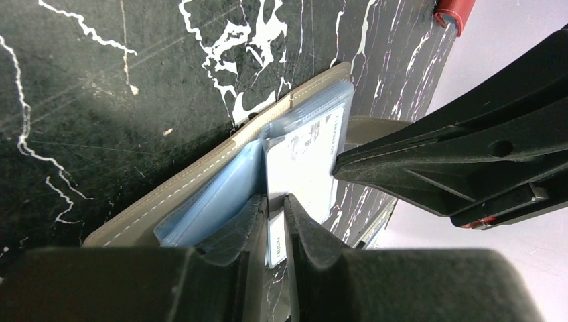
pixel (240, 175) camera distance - 12 cm
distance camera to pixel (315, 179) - 16 cm
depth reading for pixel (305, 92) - 15 cm
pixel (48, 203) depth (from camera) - 7 cm
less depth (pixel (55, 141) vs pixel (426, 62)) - Pixel (55, 141)
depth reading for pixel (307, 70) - 14 cm
